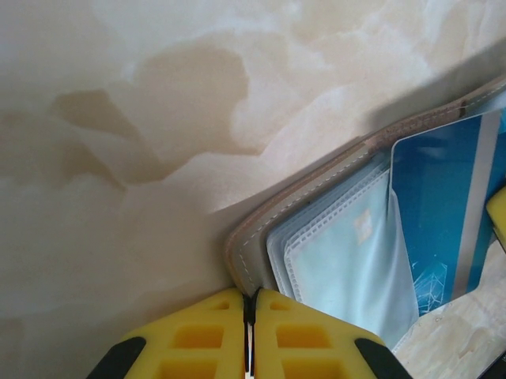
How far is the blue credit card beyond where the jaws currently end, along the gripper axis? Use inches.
roughly 1.2 inches

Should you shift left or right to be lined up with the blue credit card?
right

